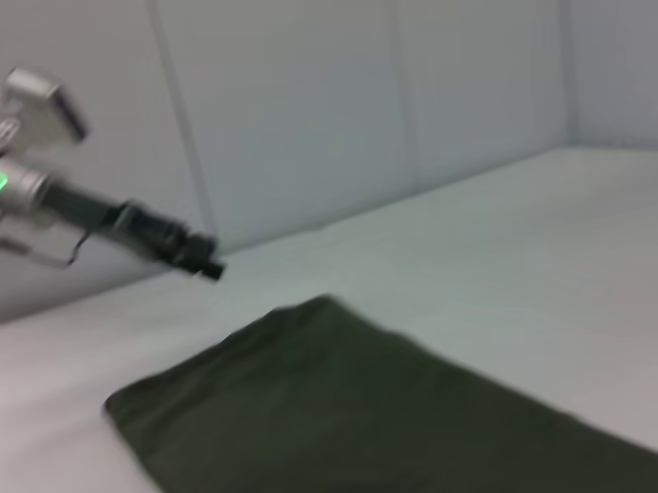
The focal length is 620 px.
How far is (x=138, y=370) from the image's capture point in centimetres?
61.1

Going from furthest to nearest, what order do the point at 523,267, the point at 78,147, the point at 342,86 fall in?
the point at 342,86 → the point at 78,147 → the point at 523,267

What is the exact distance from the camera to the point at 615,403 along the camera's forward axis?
17.04 inches

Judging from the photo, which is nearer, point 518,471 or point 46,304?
point 518,471

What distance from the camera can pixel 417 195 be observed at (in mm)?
1101

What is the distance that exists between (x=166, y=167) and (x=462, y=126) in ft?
1.78

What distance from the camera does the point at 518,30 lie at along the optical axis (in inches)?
45.23

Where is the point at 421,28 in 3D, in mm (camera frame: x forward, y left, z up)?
(1043, -143, 367)

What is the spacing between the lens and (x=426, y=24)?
1.04m

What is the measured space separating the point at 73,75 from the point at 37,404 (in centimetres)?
42.4

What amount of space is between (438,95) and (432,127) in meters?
0.06

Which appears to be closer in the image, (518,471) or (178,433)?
(518,471)

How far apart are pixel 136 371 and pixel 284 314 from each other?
0.505 ft

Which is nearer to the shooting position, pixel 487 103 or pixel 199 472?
pixel 199 472

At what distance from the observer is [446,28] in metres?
1.07

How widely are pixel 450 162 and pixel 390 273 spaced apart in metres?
0.46

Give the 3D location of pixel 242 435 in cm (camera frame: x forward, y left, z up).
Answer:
(46.1, 6.8, -13.9)

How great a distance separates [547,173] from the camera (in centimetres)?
109.9

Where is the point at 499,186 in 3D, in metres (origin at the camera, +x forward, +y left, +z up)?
(1.068, -0.281, 0.106)

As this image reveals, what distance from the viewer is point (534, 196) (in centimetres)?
96.8

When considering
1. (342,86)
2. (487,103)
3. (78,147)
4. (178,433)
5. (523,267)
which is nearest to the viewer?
(178,433)

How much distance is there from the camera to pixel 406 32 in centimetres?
102.9

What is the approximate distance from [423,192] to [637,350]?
66.1cm
